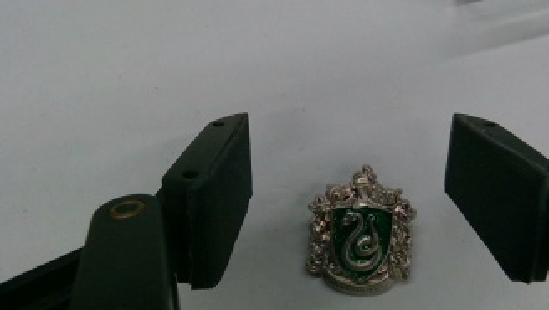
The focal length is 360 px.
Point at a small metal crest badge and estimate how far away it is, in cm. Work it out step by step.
Position in the image: (359, 240)
Edge pixels: (358, 294), (365, 167)
Size in pixels = √((365 - 358)² + (294 - 167)²) = 127 px
True size ≈ 4.1 cm
Distance = focal length · true size / size in pixels = 360 · 4.1 / 127 = 11.6 cm
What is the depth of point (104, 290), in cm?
5.1
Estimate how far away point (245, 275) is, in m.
0.118
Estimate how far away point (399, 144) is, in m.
0.136
